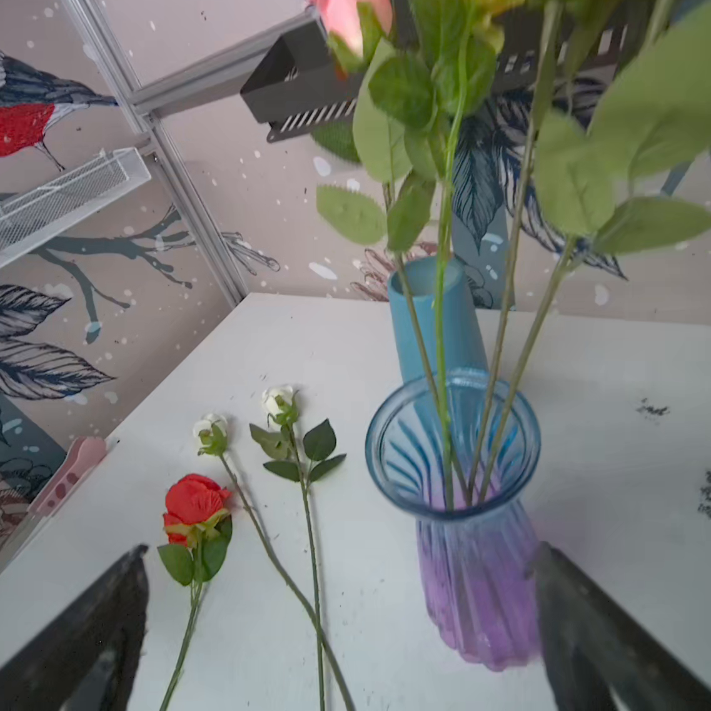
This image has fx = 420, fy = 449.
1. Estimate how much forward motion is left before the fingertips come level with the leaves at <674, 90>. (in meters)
Approximately 0.125 meters.
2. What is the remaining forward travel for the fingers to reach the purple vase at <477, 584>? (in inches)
Approximately 4.9 inches.
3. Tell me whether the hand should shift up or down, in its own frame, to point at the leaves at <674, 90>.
Up.
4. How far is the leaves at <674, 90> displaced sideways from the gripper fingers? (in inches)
5.3 inches to the right.
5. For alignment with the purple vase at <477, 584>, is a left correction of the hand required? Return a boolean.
False
